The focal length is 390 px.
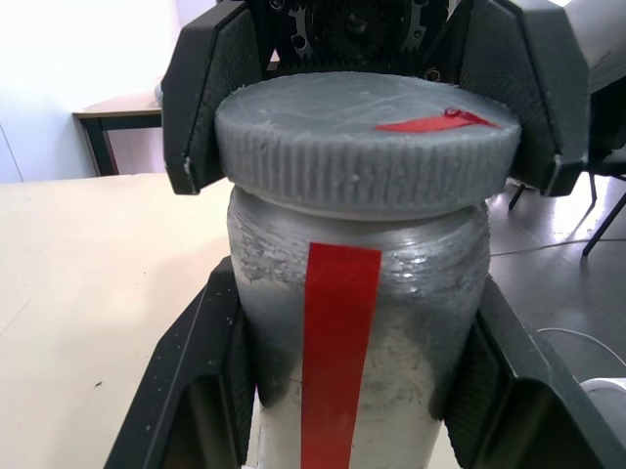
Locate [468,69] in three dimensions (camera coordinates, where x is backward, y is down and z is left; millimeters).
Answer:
(-82, -36, -34)

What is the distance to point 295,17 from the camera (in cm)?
11.6

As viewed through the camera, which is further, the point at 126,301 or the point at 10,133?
the point at 10,133

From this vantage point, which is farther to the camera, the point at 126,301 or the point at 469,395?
the point at 126,301

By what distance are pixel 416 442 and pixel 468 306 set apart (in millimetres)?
31

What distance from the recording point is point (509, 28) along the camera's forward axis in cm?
6.6

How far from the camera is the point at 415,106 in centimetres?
6.1

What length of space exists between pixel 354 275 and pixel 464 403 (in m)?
0.035

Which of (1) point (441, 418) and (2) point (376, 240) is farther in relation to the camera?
(1) point (441, 418)

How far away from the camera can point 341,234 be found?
0.054 m

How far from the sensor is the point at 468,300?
61 mm

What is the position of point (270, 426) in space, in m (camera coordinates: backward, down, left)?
(-0.076, 0.038, 0.008)

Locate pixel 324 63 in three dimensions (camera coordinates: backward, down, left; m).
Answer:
(-0.125, -0.057, -0.004)

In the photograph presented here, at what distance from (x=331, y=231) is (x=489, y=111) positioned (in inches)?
1.30

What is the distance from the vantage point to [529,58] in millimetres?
61

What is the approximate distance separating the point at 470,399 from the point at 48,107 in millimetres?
1073

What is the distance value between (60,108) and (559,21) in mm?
1083

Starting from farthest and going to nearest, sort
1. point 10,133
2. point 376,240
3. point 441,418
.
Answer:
point 10,133
point 441,418
point 376,240

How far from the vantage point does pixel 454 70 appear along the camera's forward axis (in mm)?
97

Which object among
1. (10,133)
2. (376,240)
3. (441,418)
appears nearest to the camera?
(376,240)

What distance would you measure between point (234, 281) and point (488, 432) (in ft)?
0.166

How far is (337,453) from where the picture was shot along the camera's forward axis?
2.79 inches

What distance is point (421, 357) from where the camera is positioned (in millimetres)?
61
